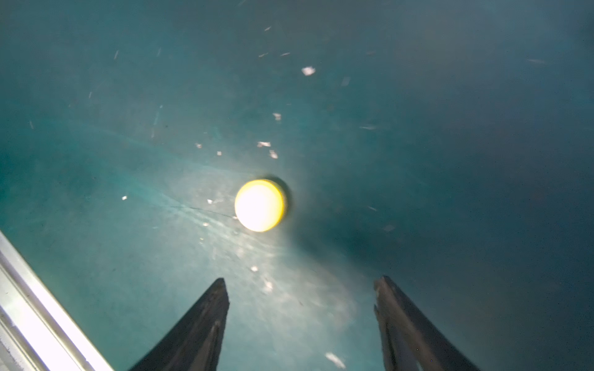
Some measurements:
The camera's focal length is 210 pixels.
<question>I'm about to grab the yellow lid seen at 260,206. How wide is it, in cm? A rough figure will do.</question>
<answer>3</answer>
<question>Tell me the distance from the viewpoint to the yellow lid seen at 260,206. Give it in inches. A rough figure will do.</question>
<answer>6</answer>
